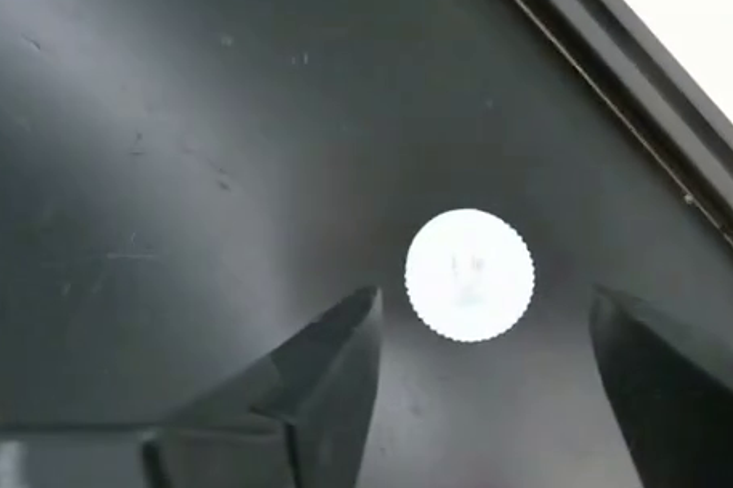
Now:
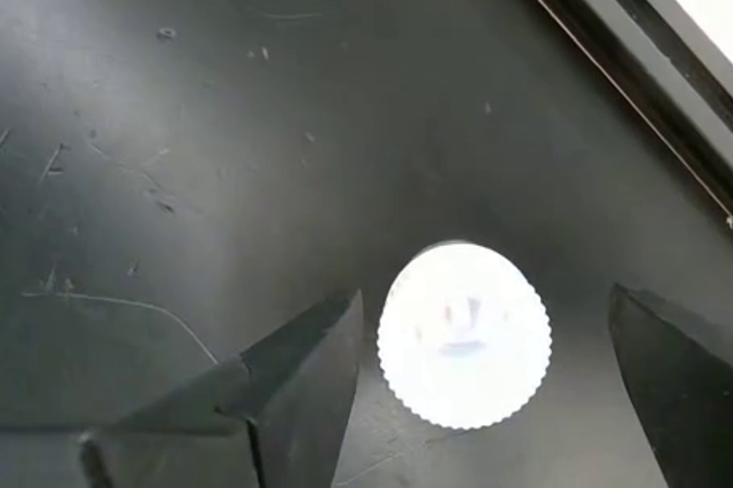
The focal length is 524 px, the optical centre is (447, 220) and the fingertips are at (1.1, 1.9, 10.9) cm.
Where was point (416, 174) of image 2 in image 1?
[430, 156]
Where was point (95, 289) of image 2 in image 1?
[166, 252]
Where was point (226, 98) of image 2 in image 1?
[273, 96]
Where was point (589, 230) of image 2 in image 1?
[572, 202]
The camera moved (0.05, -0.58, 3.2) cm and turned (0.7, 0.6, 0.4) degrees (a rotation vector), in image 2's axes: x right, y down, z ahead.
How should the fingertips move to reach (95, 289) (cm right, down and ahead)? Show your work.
Same point in image 1: (166, 252)
Lens distortion: small
Corrected for the turn = (166, 252) rotated by (-0.7, -0.6, -0.4) degrees = (159, 261)
Parallax in x = 159 - 95 = 64 px
Pixels from centre = 159 - 447 = -288 px
Depth = (focal length · move right - pixels from centre · move ahead) / parallax = (524 · 0.05 - (-288) · 3.2) / 64 = (26.2 - (-921.6)) / 64 = 947.8 / 64 = 14.8 cm
Right of the camera ≈ -10.1 cm
Down from the camera ≈ 2.0 cm
From the fingertips = (right, down, depth) - fingertips = (-10.1, 2.0, 14.8) - (1.1, 1.9, 10.9) = (-11.2, 0.1, 3.9) cm
Would the fingertips close on that exact spot? no
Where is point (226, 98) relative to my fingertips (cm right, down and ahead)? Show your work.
Same point in image 1: (273, 96)
Lens distortion: small
Corrected for the turn = (273, 96) rotated by (-0.7, -0.6, -0.4) degrees = (267, 104)
Parallax in x = 267 - 226 = 41 px
Pixels from centre = 267 - 447 = -180 px
Depth = (focal length · move right - pixels from centre · move ahead) / parallax = (524 · 0.05 - (-180) · 3.2) / 41 = (26.2 - (-576)) / 41 = 602.2 / 41 = 14.7 cm
Right of the camera = (x - centre x) · depth / focal length = (226 - 447) · 14.7 / 524 = -6.2 cm
Down from the camera = (y - centre y) · depth / focal length = (98 - 220) · 14.7 / 524 = -3.4 cm
From the fingertips = (right, down, depth) - fingertips = (-6.2, -3.4, 14.7) - (1.1, 1.9, 10.9) = (-7.3, -5.3, 3.8) cm
Would the fingertips close on that exact spot? no
